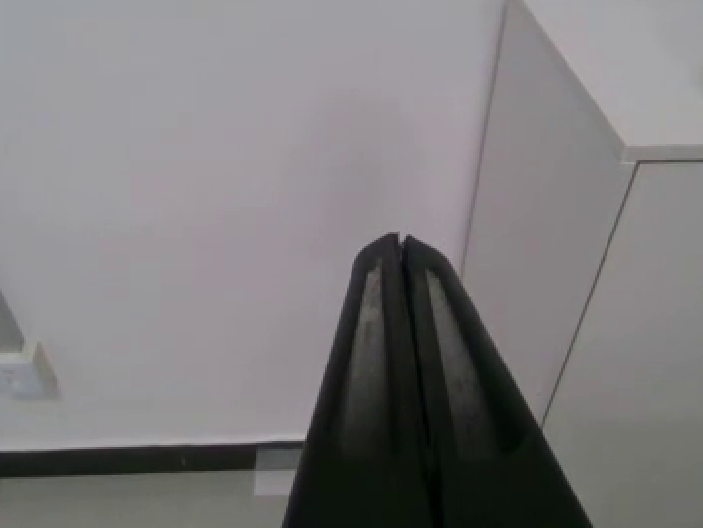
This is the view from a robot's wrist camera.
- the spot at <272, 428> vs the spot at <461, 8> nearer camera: the spot at <461, 8>
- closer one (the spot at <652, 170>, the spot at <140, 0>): the spot at <652, 170>
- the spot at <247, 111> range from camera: 677mm
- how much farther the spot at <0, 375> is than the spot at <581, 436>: 278mm
